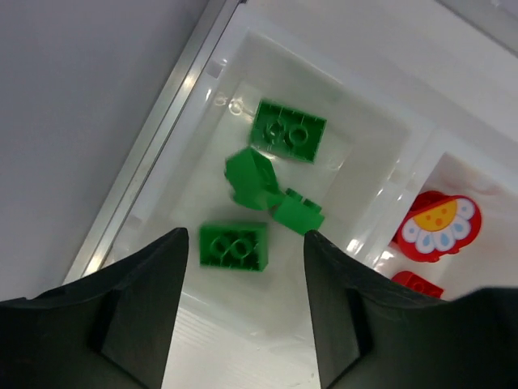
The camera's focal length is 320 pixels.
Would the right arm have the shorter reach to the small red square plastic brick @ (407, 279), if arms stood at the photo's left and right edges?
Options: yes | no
yes
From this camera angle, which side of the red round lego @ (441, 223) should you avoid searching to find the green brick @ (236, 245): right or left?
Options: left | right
right
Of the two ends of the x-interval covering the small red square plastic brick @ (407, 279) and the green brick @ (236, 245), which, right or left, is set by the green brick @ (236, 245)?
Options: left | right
left
